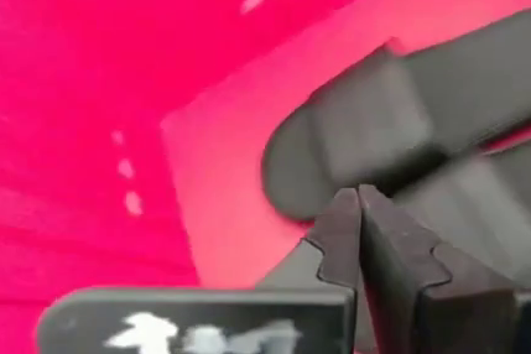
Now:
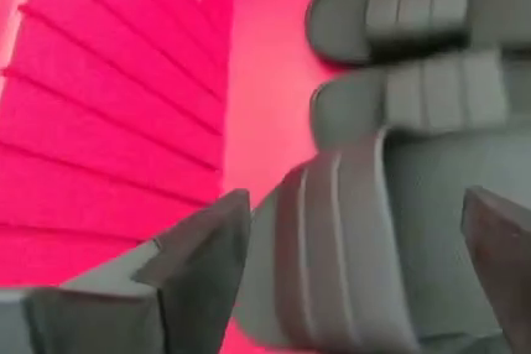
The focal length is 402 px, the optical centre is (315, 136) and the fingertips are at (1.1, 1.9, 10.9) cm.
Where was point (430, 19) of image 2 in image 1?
[395, 147]
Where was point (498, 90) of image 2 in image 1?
[509, 199]
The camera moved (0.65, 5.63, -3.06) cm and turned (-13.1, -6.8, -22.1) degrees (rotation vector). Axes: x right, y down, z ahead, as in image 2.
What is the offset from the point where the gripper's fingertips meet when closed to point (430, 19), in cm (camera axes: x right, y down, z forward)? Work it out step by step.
In image 1: (395, 147)
Lens distortion: small
Without the rotation = (395, 147) rotated by (13.1, 6.8, 22.1) degrees = (454, 96)
Shift in y = 96 - 19 = 77 px
Pixels from centre = 96 - 136 = -40 px
Depth = (focal length * move down - pixels from centre * move ahead) / shift = (402 * 5.63 - (-40) * (-3.06)) / 77 = (2263.26 - 122.4) / 77 = 2140.86 / 77 = 27.8 cm
Right of the camera = (x - centre x) * depth / focal length = (430 - 315) * 27.8 / 402 = 8.0 cm
Down from the camera = (y - centre y) * depth / focal length = (19 - 136) * 27.8 / 402 = -8.1 cm
Offset = (right, down, depth) - fingertips = (8.0, -8.1, 27.8) - (1.1, 1.9, 10.9) = (6.9, -10.0, 16.9) cm
Would closing now pinch that exact spot? no
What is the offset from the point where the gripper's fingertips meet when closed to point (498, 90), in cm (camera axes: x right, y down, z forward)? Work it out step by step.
In image 1: (509, 199)
Lens distortion: small
Without the rotation = (509, 199) rotated by (13.1, 6.8, 22.1) degrees = (541, 189)
Shift in y = 189 - 90 = 99 px
Pixels from centre = 189 - 136 = 53 px
Depth = (focal length * move down - pixels from centre * move ahead) / shift = (402 * 5.63 - 53 * (-3.06)) / 99 = (2263.26 - (-162.18)) / 99 = 2425.44 / 99 = 24.5 cm
Right of the camera = (x - centre x) * depth / focal length = (498 - 315) * 24.5 / 402 = 11.2 cm
Down from the camera = (y - centre y) * depth / focal length = (90 - 136) * 24.5 / 402 = -2.8 cm
Offset = (right, down, depth) - fingertips = (11.2, -2.8, 24.5) - (1.1, 1.9, 10.9) = (10.1, -4.7, 13.6) cm
Would closing now pinch that exact spot? no
